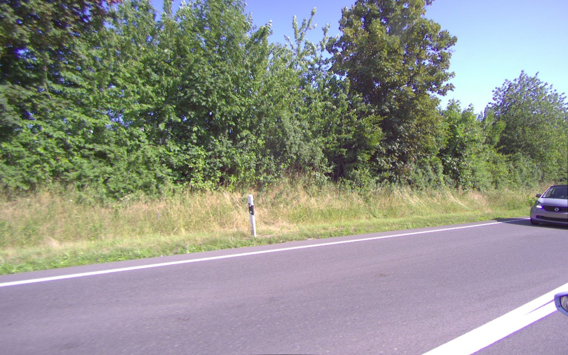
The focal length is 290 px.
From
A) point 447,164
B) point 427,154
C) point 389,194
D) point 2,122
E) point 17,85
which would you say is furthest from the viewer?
point 447,164

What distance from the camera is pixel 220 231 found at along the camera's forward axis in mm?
8071

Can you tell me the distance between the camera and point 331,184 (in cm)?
1355

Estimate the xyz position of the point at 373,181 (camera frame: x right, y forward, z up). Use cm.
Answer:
(442, 1472, -9)

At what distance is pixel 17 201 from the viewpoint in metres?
7.35

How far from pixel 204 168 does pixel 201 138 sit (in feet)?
3.44

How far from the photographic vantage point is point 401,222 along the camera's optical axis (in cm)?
1049

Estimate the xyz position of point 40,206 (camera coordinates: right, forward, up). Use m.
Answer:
(-6.04, 7.15, -0.64)

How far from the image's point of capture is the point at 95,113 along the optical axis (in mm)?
9286

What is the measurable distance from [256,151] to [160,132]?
11.4ft

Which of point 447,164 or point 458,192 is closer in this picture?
point 458,192

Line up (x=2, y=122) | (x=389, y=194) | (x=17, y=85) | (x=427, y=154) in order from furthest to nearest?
1. (x=427, y=154)
2. (x=389, y=194)
3. (x=17, y=85)
4. (x=2, y=122)

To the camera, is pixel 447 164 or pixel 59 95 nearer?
pixel 59 95

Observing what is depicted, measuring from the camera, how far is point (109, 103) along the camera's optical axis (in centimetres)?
940

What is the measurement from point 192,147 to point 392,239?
22.7 feet

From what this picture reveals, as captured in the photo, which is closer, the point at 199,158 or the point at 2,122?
the point at 2,122

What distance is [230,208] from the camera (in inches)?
358

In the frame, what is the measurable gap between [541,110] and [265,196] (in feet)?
85.4

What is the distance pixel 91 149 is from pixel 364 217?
9.59 meters

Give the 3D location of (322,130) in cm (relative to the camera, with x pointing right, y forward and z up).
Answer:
(182, 1454, 235)

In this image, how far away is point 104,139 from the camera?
862cm

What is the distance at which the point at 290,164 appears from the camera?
12.9 m

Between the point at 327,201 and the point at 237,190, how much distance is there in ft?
12.4
